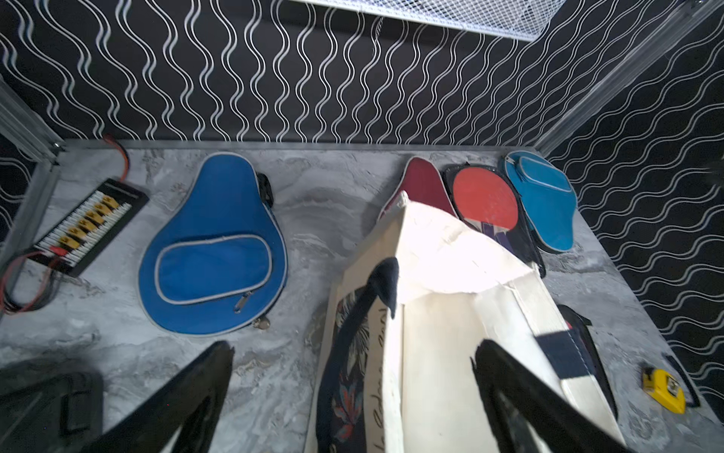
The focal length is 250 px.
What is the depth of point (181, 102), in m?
0.466
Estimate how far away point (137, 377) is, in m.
0.319
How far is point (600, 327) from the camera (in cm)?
51.8
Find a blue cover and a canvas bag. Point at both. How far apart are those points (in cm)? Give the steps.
Blue cover: at (215, 257), depth: about 36.0 cm
Canvas bag: at (411, 395), depth: about 31.6 cm
Gap across the image: about 31.1 cm
Depth gap = 36.0 - 31.6 = 4.4 cm
Straight-line distance = sqrt(gap across the image^2 + depth gap^2) = sqrt(31.1^2 + 4.4^2) = 31.4 cm
